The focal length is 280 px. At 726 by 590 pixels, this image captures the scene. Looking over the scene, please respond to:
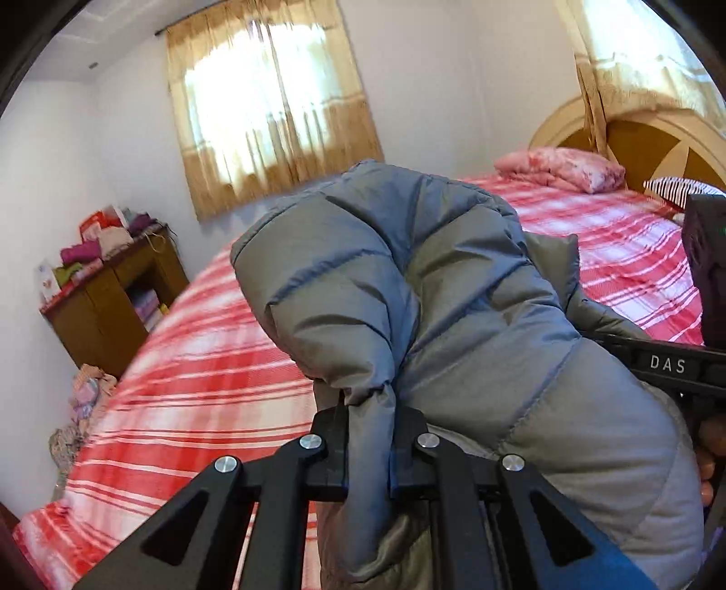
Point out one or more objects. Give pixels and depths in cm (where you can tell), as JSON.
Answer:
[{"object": "wooden cabinet", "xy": [114, 300]}, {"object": "wooden headboard", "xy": [635, 141]}, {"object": "pink pillow", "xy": [563, 170], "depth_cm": 84.0}, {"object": "grey quilted puffer jacket", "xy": [454, 282]}]

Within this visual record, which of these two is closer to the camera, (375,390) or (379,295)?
(375,390)

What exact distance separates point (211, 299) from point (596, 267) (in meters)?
0.844

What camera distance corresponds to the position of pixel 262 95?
59.14 inches

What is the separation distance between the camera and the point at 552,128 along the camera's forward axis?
3.767 ft

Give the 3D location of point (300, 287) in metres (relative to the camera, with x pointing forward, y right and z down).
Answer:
(0.116, -0.027, -0.011)

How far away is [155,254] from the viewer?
1.647m

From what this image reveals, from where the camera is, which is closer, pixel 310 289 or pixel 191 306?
pixel 310 289

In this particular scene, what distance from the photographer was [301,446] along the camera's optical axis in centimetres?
7.6

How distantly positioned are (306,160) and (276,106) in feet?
1.699

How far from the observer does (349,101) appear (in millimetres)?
1648

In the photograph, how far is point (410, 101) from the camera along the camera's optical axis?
1719 mm

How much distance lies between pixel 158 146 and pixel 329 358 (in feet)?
8.523

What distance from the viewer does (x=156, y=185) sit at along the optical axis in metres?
1.664

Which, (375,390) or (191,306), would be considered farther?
(191,306)

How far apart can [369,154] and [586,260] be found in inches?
74.47

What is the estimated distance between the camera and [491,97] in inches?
62.80

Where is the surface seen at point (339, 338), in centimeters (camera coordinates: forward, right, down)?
(10.5, -0.9, 0.9)
